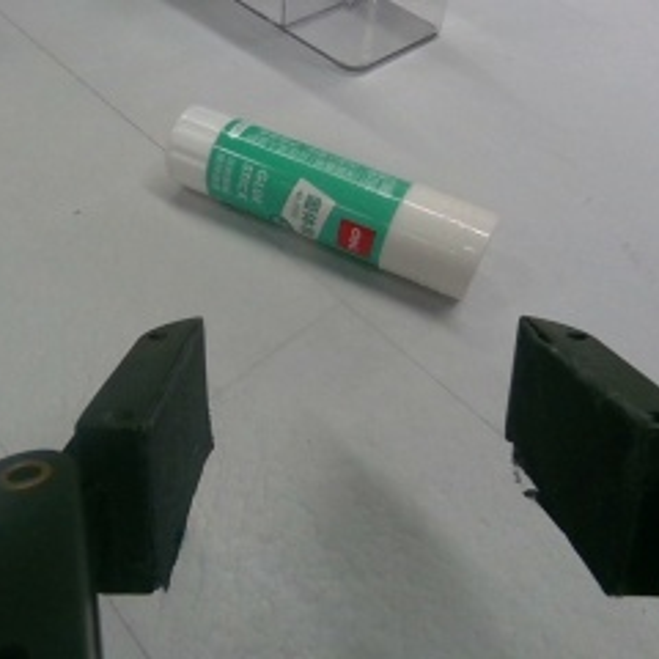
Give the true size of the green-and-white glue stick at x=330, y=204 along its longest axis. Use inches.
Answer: I'd guess 3.8 inches.
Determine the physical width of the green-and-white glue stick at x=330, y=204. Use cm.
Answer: Close to 2.4 centimetres.
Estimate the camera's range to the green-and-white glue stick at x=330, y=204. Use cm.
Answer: Roughly 16.4 centimetres.
